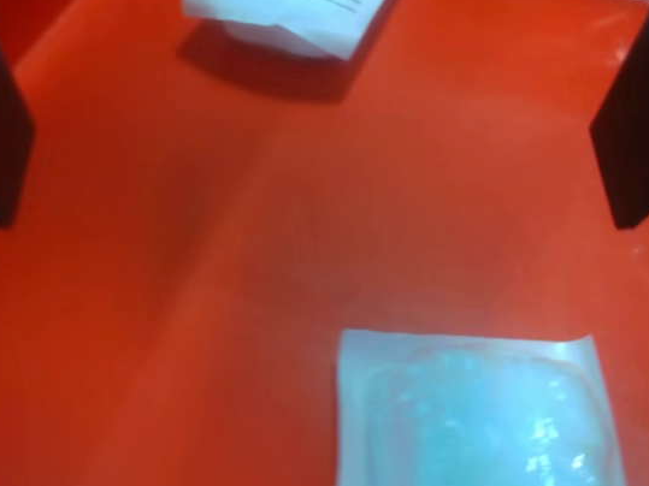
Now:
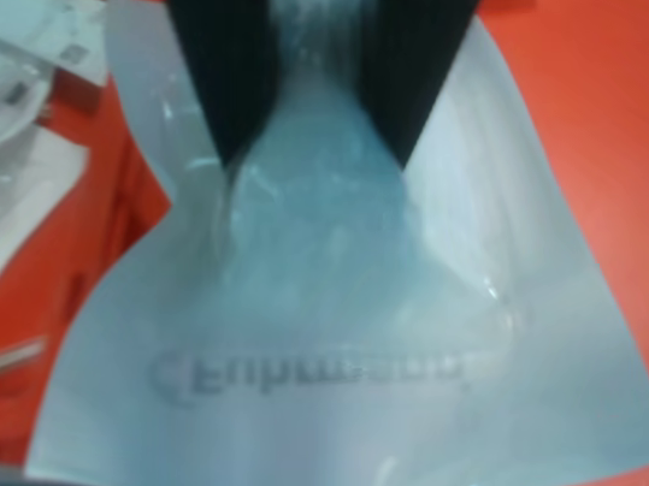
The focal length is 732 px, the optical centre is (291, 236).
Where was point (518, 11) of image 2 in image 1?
[310, 101]
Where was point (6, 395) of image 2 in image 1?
out of view
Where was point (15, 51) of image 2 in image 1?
out of view
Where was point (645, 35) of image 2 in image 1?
[478, 182]
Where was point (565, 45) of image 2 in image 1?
[351, 165]
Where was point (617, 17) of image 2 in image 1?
[447, 145]
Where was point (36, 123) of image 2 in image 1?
out of view
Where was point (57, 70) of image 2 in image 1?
out of view
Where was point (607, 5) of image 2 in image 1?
[441, 125]
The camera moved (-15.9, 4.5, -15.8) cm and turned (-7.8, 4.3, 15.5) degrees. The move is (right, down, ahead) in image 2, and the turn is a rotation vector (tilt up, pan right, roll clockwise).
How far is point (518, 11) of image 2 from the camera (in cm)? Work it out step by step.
Same point in image 1: (310, 101)
Lens distortion: small
Corrected for the turn = (310, 101) rotated by (7.8, -4.3, -15.5) degrees = (203, 3)
Shift in x = 203 - 518 = -315 px
Pixels from centre = 203 - 291 = -88 px
Depth = (focal length * move right - pixels from centre * move ahead) / shift = (732 * (-15.9) - (-88) * (-15.8)) / (-315) = (-11638.8 - 1390.4) / (-315) = -13029.2 / (-315) = 41.4 cm
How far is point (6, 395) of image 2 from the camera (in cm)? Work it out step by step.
Same point in image 1: out of view, so can't triangulate
Estimated depth ≈ 34.9 cm
